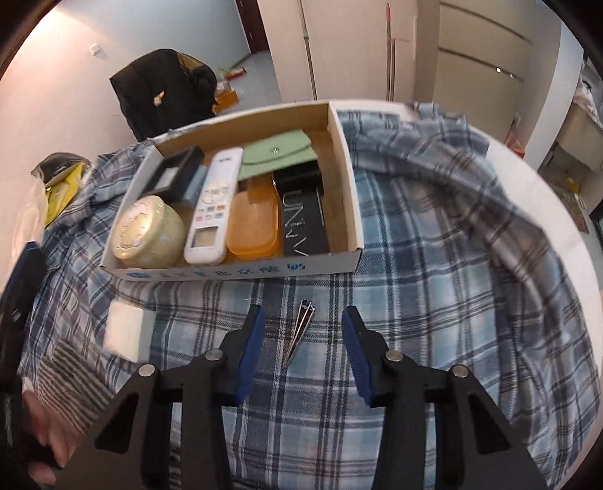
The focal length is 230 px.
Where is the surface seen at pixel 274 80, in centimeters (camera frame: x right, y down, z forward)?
(-28.2, -186.2, 201.0)

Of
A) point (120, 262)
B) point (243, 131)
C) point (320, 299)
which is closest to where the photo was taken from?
point (320, 299)

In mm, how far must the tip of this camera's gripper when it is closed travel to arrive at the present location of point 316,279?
48

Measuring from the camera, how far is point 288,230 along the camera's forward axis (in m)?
0.174

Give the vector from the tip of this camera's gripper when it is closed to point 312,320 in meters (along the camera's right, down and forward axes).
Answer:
(0.008, 0.012, 0.030)

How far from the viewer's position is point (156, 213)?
0.170m

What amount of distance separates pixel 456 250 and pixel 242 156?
0.760 feet

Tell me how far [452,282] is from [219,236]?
0.628 ft

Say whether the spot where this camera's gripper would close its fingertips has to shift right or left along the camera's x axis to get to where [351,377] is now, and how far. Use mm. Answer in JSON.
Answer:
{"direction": "right", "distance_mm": 33}

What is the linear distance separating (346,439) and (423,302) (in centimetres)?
11.2

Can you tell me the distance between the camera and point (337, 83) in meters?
1.238

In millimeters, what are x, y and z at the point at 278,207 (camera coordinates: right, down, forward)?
(-19, -37, 191)

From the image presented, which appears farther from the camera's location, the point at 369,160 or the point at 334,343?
the point at 369,160

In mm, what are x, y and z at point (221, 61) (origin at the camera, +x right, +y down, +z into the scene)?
(-1113, -2680, 2295)

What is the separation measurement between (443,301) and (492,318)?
0.052 metres

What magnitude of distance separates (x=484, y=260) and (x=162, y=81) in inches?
61.29

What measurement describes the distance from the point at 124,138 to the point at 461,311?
7.258 ft

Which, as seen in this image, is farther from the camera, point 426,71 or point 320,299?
point 426,71

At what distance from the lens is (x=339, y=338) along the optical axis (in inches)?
5.95

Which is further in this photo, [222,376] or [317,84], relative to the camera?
[317,84]

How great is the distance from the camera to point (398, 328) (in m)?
0.147

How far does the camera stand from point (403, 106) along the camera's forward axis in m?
0.279

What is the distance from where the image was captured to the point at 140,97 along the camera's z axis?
2.950 ft

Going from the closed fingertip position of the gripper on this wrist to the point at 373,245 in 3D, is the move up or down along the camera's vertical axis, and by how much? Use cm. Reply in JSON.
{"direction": "up", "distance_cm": 4.2}

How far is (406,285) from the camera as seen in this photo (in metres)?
0.160

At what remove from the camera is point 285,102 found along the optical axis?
4.848 ft

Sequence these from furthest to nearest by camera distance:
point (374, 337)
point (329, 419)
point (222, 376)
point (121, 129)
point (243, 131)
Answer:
point (121, 129)
point (243, 131)
point (329, 419)
point (374, 337)
point (222, 376)
